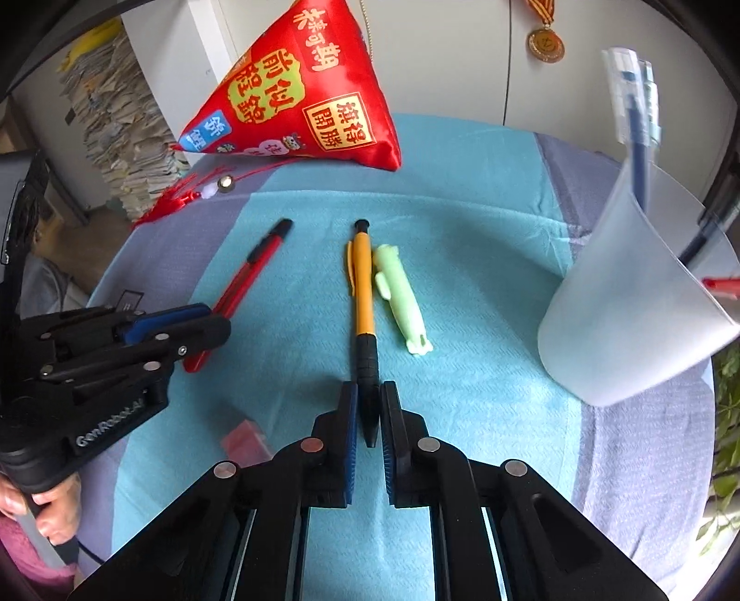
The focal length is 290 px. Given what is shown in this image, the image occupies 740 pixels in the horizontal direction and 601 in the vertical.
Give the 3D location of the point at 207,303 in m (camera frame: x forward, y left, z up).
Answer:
(0.169, 0.106, 0.009)

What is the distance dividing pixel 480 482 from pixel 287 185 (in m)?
0.242

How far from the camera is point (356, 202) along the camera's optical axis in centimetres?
19.1

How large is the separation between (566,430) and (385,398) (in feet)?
0.297

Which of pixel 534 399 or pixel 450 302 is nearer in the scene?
pixel 534 399

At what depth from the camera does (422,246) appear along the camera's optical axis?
0.541ft

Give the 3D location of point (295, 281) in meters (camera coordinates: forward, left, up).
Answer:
(0.166, 0.043, 0.020)

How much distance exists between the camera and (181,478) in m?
0.113

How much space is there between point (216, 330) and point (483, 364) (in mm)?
137

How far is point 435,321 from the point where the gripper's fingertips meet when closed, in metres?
0.049

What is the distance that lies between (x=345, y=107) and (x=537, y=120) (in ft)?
1.360

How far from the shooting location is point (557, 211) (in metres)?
0.168

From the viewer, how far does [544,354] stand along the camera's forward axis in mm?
119

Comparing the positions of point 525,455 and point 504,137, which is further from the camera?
point 504,137

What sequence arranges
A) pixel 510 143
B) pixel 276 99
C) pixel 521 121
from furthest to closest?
pixel 521 121 > pixel 510 143 > pixel 276 99

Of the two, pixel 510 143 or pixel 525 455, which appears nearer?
pixel 525 455

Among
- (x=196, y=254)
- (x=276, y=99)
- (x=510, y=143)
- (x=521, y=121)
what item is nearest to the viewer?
(x=276, y=99)

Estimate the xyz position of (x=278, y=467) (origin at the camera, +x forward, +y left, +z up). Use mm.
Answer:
(67, 24, -41)

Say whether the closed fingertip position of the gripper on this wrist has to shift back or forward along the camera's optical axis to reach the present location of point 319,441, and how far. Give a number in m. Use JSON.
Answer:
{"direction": "back", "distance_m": 0.049}

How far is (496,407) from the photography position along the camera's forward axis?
11.6cm

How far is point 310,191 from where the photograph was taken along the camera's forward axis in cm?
20.4

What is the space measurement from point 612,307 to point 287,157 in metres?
0.285

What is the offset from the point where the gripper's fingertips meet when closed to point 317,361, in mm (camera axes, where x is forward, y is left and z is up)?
(10, 26, 14)

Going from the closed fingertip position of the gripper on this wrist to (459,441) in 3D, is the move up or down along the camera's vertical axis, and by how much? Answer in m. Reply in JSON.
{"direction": "down", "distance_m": 0.018}

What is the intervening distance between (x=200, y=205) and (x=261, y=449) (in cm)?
23.9

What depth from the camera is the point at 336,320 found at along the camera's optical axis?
0.490ft

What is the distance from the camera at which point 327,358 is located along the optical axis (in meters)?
0.140
